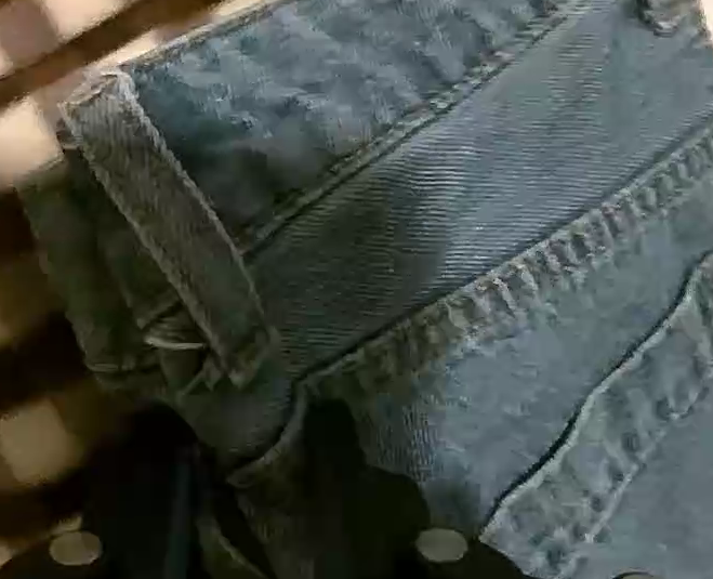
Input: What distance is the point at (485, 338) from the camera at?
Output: 0.122 metres.
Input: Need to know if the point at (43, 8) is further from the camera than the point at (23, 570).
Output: Yes.
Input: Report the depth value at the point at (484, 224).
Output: 0.123 metres.
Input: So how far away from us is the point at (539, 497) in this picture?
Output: 0.127 metres.
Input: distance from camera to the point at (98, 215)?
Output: 0.110 metres.
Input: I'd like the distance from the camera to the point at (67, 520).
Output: 0.120 metres.
